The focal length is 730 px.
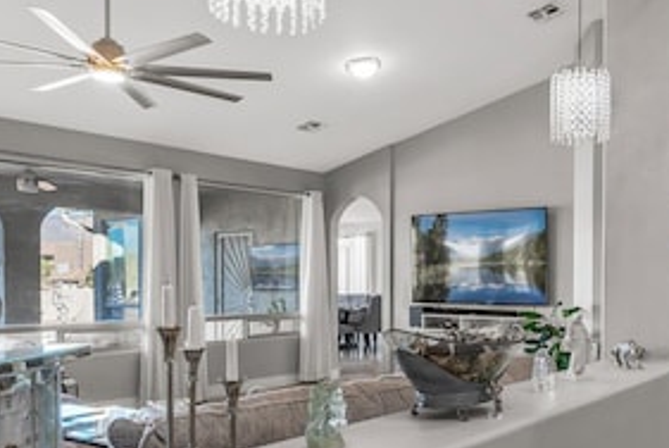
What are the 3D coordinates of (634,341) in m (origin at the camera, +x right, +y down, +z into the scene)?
(1.35, 0.53, 3.05)

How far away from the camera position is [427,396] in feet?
6.13

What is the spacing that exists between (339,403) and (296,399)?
80 centimetres

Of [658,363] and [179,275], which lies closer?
[658,363]

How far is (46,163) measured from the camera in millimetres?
7197

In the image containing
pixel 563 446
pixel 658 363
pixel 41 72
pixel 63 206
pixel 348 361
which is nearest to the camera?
pixel 563 446

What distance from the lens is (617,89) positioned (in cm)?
327

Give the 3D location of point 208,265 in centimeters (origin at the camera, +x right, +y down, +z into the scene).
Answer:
(-135, 50, 864)

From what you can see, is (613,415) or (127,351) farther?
(127,351)

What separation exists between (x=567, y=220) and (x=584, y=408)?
18.5 ft

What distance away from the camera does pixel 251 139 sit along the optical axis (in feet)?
26.6

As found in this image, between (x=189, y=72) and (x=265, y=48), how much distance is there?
2.01 metres

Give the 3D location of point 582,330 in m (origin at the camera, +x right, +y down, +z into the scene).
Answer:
(0.95, 0.41, 2.64)

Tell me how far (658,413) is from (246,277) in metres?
6.78

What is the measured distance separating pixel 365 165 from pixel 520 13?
12.2ft

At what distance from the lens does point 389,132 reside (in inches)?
337

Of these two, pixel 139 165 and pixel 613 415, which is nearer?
pixel 613 415

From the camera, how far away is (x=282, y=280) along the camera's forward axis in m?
9.30

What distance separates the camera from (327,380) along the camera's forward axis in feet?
5.33

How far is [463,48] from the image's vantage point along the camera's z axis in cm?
653

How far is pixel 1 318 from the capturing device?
23.0 feet

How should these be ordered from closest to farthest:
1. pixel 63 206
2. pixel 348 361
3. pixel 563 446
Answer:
pixel 563 446
pixel 63 206
pixel 348 361

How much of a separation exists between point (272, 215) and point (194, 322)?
8034mm
